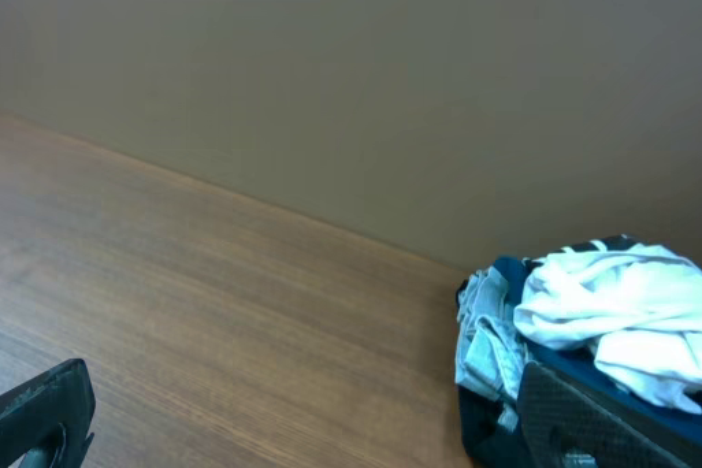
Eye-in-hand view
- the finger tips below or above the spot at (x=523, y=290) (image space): below
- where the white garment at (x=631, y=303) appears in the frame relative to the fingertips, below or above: above
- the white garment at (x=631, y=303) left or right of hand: right
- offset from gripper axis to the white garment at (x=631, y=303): 263 mm to the right / 145 mm down
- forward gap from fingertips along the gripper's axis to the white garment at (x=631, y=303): 237 mm
